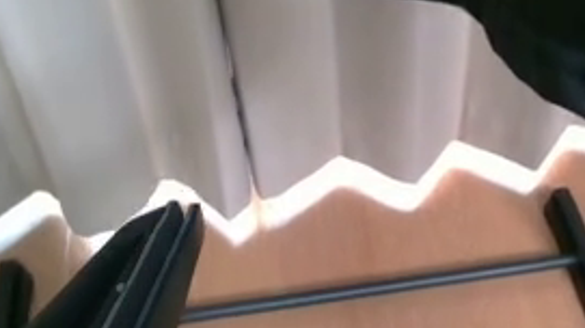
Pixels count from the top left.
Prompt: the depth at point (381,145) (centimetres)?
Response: 104.3

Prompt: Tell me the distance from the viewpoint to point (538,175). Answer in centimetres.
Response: 108.2

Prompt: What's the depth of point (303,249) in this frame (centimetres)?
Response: 103.0

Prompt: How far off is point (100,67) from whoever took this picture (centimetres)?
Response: 91.3

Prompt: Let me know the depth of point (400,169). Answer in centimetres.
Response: 106.2

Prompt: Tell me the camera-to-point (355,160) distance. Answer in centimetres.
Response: 108.7

